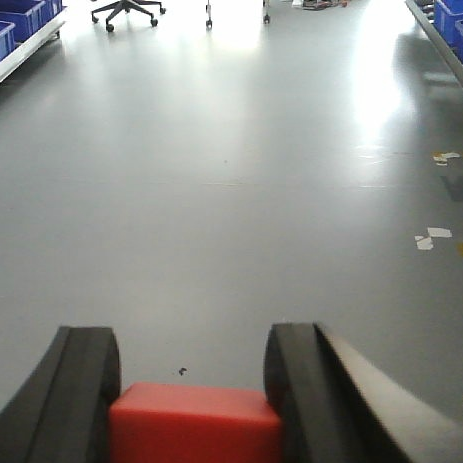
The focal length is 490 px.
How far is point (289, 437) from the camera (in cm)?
9.2
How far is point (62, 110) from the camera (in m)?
2.75
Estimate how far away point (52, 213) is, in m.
1.95
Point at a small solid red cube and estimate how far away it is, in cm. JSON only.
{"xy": [173, 432], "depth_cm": 9.6}
